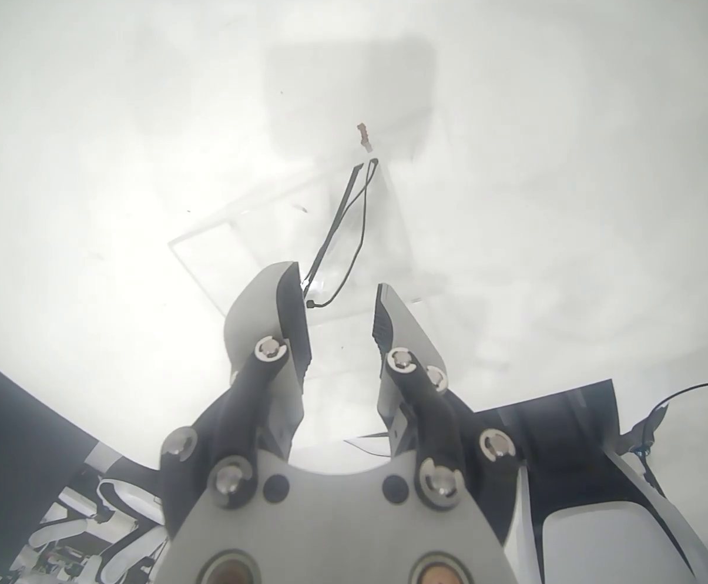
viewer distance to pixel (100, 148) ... 5.2 in
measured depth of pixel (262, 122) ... 4.8 in
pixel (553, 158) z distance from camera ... 4.7 in
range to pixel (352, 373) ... 8.3 in
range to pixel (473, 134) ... 4.6 in
